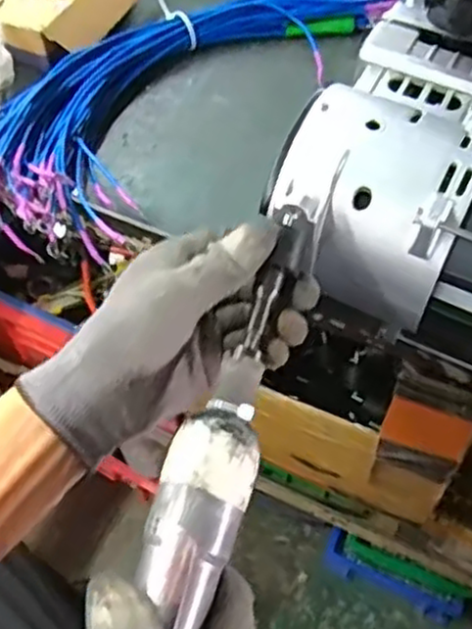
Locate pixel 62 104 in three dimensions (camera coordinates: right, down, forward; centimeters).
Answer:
(-14.2, -17.1, 58.2)

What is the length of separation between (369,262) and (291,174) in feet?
0.217

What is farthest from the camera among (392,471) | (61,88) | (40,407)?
(392,471)

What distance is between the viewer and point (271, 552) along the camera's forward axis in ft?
3.758

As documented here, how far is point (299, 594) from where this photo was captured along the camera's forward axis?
1107 millimetres

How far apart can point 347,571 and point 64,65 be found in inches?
32.54

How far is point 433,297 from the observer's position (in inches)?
15.98

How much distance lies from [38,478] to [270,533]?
2.836 feet

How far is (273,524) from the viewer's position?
3.834 ft

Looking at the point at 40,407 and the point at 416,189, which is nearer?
the point at 40,407

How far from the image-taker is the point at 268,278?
0.370 meters

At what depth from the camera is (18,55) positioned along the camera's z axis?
604 mm

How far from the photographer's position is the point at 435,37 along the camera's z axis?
467 millimetres

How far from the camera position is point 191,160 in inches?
23.37

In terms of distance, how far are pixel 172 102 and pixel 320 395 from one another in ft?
0.983

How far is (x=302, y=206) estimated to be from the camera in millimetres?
394

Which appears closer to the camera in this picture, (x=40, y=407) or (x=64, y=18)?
(x=40, y=407)

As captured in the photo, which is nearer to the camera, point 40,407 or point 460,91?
point 40,407

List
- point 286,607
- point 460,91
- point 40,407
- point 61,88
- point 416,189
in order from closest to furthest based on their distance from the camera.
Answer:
1. point 40,407
2. point 416,189
3. point 460,91
4. point 61,88
5. point 286,607

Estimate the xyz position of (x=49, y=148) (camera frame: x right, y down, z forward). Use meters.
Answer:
(-0.147, -0.131, 0.564)

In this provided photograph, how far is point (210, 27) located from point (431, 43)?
0.817 ft

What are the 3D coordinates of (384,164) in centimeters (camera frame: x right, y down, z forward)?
(8.2, -8.3, 39.7)
